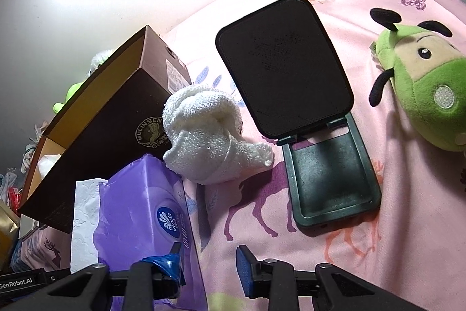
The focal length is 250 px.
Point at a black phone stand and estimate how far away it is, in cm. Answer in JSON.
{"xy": [307, 113], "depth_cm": 15.1}
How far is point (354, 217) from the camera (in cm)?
16.4
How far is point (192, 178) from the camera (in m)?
0.22
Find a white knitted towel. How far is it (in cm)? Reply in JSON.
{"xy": [209, 137], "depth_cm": 20.4}
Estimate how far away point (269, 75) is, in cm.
14.8
